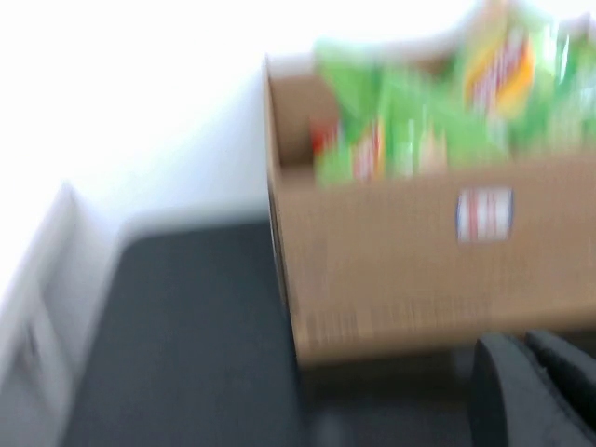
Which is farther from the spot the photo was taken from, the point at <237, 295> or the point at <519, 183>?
The point at <237, 295> lies farther out.
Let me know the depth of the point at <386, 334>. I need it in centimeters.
Roughly 46.0 cm.
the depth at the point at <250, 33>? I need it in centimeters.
Close to 56.0 cm.
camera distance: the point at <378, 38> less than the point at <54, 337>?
yes
